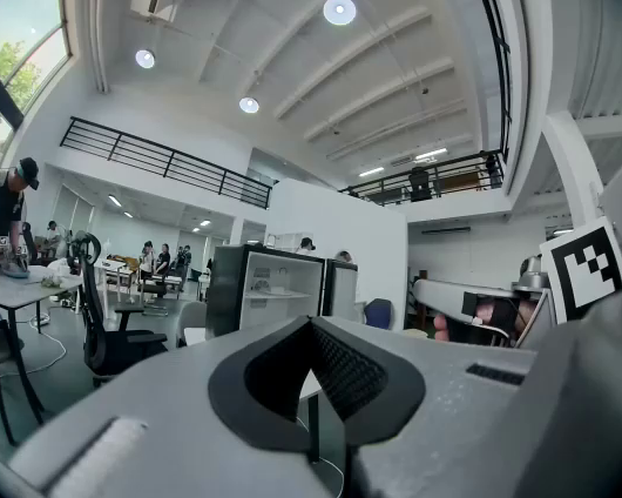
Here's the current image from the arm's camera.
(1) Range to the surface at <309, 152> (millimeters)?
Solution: 6011 mm
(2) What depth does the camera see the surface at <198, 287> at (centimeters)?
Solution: 428.0 cm
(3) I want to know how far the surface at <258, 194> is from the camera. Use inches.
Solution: 193.7 in
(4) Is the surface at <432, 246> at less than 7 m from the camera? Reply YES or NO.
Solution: YES
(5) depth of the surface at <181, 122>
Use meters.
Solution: 3.257 m
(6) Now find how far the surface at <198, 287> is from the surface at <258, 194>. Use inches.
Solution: 121.5 in
